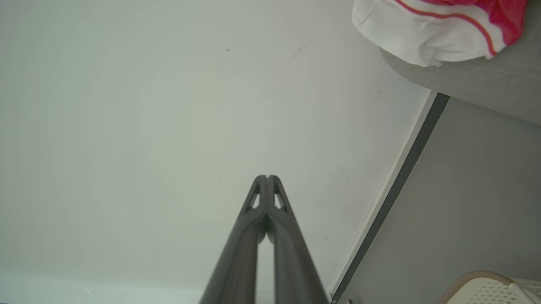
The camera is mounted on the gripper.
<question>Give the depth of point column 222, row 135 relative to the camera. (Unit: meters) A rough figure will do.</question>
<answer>The depth is 0.57 meters.</answer>
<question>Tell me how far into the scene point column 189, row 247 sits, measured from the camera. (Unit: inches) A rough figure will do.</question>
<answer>32 inches from the camera.</answer>
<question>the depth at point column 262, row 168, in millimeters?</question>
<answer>Estimated at 627 millimeters.</answer>
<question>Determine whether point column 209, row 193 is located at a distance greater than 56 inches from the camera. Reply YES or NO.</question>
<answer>NO</answer>
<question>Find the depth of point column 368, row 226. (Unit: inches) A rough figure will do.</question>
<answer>It's about 30 inches away.</answer>
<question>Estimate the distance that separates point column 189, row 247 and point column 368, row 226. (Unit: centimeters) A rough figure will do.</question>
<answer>approx 68 centimeters</answer>
